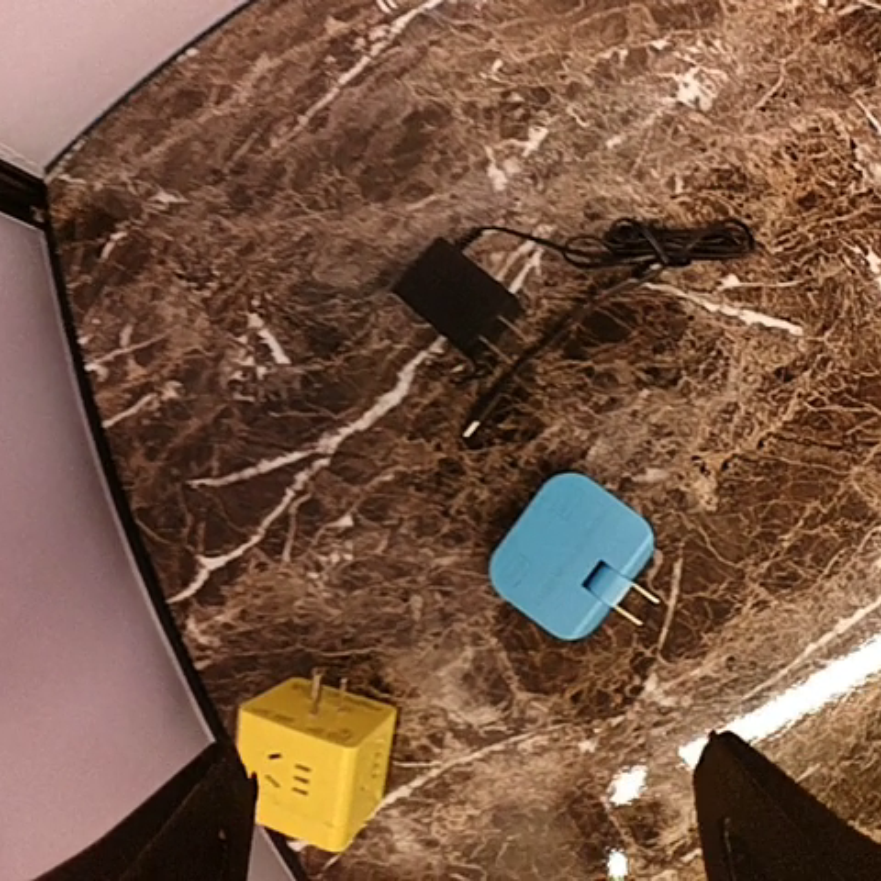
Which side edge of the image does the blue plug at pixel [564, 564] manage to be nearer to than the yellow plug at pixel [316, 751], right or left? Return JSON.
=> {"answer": "right"}
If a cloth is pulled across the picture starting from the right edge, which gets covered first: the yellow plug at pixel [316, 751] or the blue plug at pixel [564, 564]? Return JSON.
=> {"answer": "the blue plug"}
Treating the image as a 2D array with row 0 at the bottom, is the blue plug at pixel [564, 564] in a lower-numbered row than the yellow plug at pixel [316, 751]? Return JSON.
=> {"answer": "no"}
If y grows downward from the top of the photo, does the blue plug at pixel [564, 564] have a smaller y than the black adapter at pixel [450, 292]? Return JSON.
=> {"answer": "no"}
